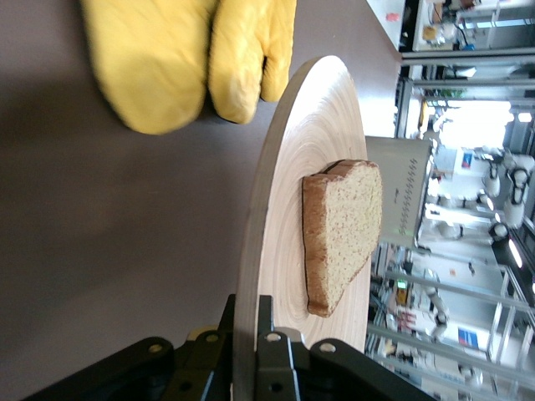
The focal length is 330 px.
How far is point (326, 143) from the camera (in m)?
0.245
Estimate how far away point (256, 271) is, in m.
0.125
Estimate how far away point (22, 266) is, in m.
0.168
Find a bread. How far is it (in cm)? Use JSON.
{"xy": [343, 196], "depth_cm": 24.0}
